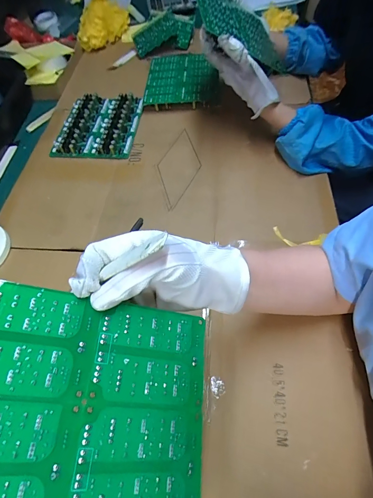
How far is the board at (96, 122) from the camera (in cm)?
67.3
